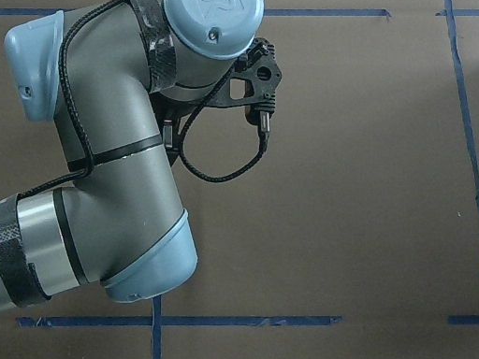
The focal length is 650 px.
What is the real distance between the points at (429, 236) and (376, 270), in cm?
7.9
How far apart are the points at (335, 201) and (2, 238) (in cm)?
47.4
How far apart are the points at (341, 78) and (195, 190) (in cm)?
24.5
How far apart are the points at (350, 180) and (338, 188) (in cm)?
2.0
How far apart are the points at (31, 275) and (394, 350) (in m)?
0.49
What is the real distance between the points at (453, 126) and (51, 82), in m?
0.59
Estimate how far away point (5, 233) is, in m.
0.46
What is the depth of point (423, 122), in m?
0.85
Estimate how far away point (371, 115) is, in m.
0.85
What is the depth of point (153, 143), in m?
0.48
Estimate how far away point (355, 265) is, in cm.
78.4
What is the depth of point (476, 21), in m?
0.90
